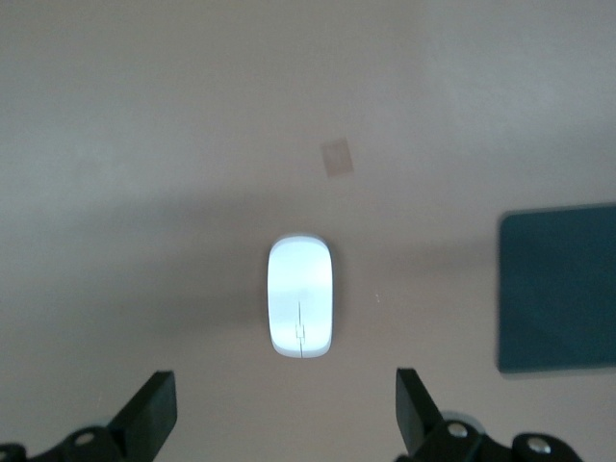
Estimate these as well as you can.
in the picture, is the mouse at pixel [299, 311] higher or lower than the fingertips higher
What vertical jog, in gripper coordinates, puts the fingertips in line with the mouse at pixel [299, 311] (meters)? down: 0.023 m
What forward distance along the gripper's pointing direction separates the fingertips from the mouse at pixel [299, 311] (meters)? approximately 0.175 m
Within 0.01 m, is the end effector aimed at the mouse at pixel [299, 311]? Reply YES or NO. NO
